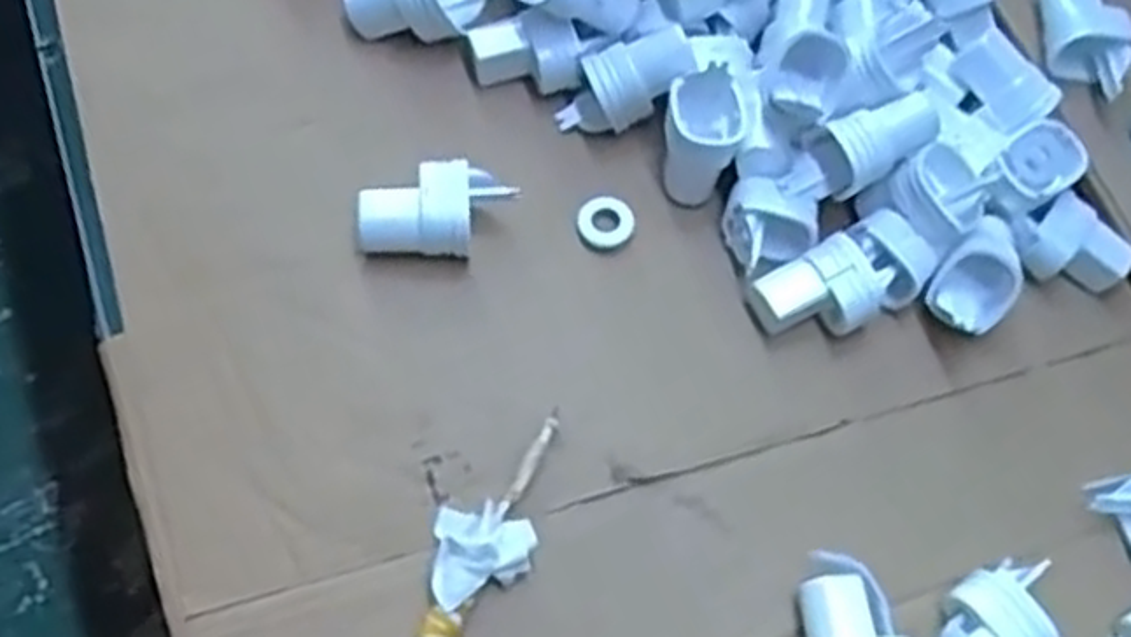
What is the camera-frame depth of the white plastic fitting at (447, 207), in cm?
45.5
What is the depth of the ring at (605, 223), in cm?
47.3
